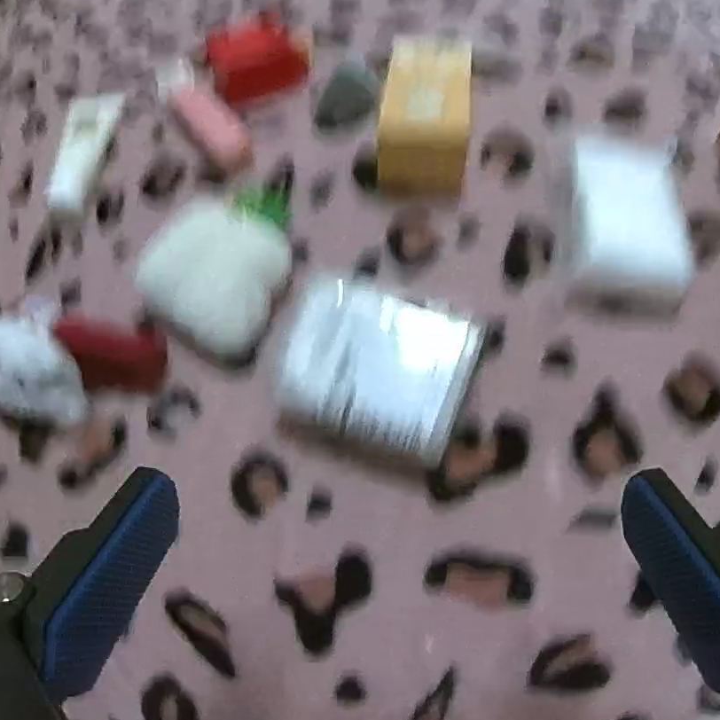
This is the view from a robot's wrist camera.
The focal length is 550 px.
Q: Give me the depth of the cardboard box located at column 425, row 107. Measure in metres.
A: about 0.260 m
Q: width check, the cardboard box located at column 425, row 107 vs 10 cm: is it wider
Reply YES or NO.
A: NO
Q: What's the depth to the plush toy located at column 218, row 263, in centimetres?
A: about 24.2 cm
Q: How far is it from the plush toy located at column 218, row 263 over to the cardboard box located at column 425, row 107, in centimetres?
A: about 12.6 cm
